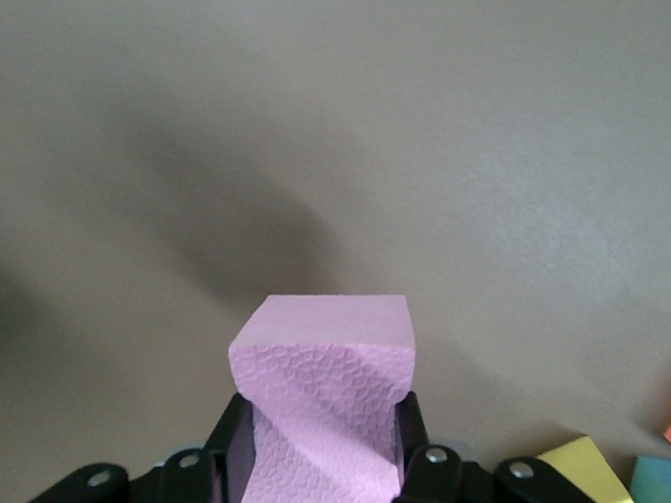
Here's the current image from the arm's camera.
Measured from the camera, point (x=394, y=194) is 28.9 cm away.
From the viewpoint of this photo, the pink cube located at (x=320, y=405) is 14.5 cm away.
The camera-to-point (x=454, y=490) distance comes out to 10.1 cm.
